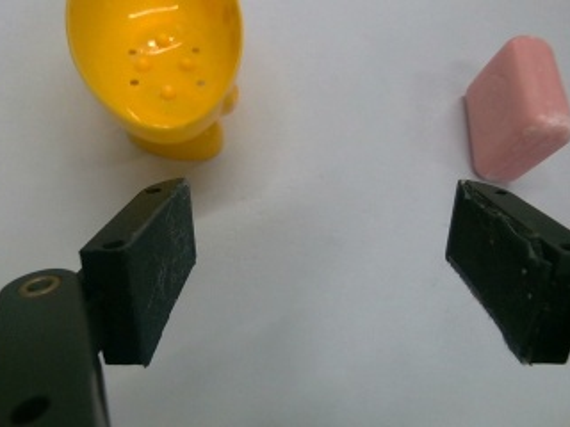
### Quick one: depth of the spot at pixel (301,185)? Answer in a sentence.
The depth at the spot at pixel (301,185) is 0.210 metres.

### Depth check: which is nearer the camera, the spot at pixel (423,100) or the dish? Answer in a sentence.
Depth-wise, of the spot at pixel (423,100) and the dish, the nearer is the dish.

